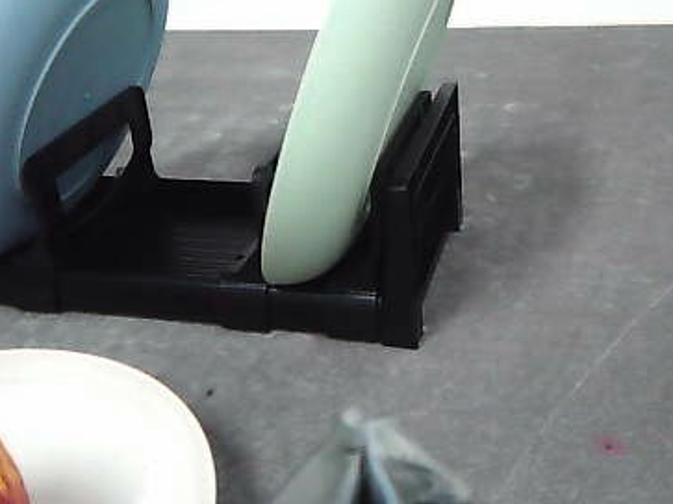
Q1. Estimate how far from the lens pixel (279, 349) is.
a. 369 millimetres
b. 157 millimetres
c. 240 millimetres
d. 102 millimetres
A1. a.

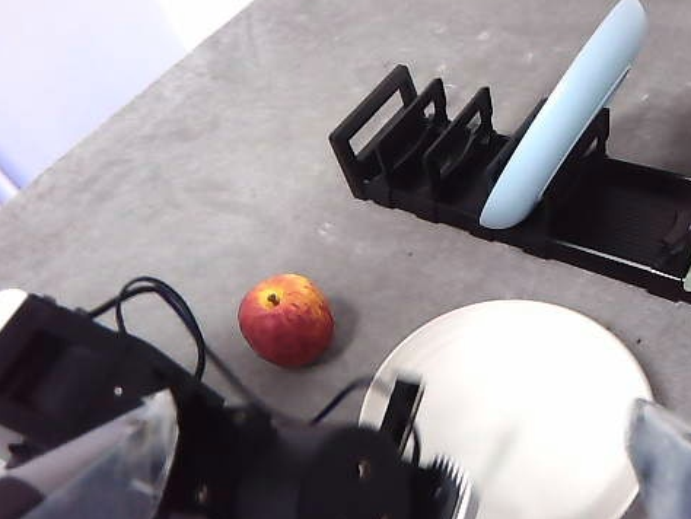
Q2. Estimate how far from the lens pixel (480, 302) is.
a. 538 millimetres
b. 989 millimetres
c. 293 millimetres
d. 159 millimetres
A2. a.

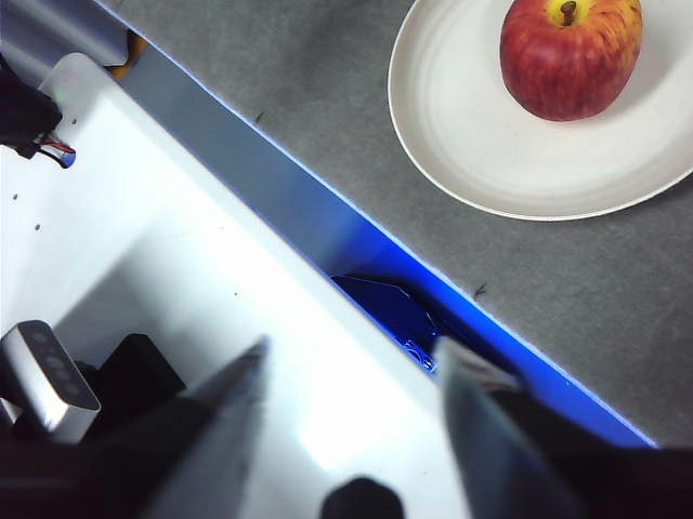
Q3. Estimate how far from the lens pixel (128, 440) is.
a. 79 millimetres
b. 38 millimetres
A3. a.

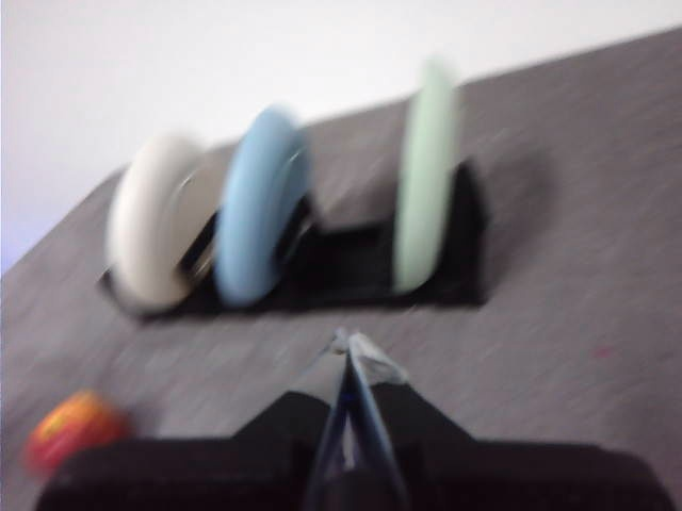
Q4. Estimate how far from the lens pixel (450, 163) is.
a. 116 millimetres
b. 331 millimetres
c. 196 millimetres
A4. b.

